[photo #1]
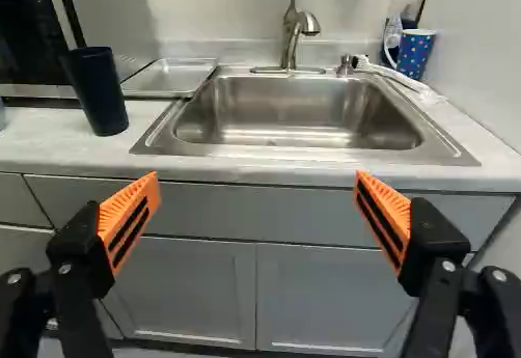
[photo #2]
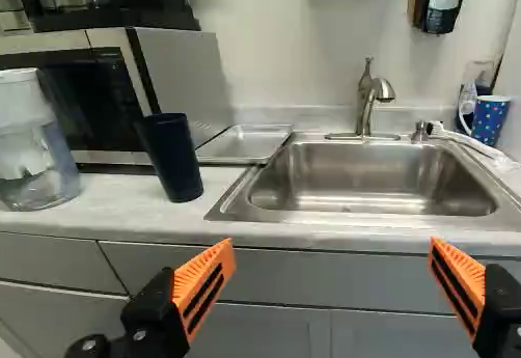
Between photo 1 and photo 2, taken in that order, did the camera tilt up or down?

up

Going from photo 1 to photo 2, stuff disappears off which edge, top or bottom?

bottom

